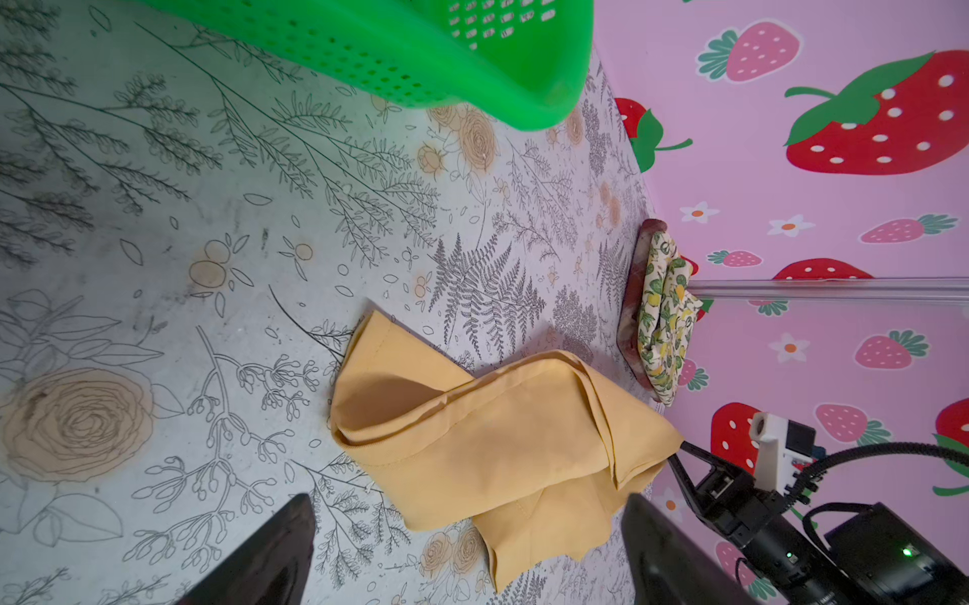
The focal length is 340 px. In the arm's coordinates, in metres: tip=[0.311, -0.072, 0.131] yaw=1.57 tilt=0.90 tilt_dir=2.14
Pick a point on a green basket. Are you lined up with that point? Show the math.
Green basket: at (435, 51)
Where the gripper would land if lowered straight down: (294, 417)
Error right in the image: about 0.006 m
Error up in the image: about 0.131 m
Image right, in the arm's axes = (cos(yaw), sin(yaw)) = (cos(1.57), sin(1.57)) = (0.001, 1.000)
Image up, in the arm's axes = (-sin(yaw), cos(yaw)) = (-1.000, 0.001)
Move = error right * image right + error up * image up = 0.006 * (0.001, 1.000) + 0.131 * (-1.000, 0.001) = (-0.131, 0.006) m
Target = tip + move = (0.311, -0.072) + (-0.131, 0.006) = (0.180, -0.066) m
Length of the move = sqrt((-0.131)^2 + 0.006^2) = 0.131 m
Lined up (within 0.02 m)? 0.131 >= 0.02, so no
